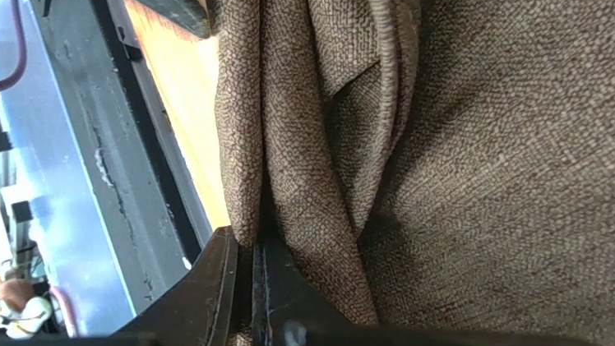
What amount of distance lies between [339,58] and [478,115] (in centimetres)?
3.3

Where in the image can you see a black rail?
(138, 204)

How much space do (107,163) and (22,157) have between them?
422 millimetres

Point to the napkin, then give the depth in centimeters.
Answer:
(528,131), 10.4 centimeters

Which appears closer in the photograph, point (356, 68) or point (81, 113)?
point (356, 68)

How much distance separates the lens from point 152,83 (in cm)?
29.3

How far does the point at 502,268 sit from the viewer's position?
114 mm

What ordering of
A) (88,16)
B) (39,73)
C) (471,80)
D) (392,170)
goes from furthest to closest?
(39,73)
(88,16)
(392,170)
(471,80)

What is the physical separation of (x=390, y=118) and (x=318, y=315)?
0.161ft

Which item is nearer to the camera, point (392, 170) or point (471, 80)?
point (471, 80)

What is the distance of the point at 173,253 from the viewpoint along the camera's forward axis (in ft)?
0.890

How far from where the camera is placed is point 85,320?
536 mm

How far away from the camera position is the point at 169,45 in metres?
0.221

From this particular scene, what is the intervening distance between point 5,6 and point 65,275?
29.9cm

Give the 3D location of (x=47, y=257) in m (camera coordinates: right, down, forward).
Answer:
(-0.349, 0.114, 0.674)

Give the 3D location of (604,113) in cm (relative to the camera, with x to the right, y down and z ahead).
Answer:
(4.9, -1.0, 9.4)

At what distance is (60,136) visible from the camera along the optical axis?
1.400 ft

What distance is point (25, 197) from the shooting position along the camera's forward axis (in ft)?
2.357

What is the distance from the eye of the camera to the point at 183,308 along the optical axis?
0.282 feet
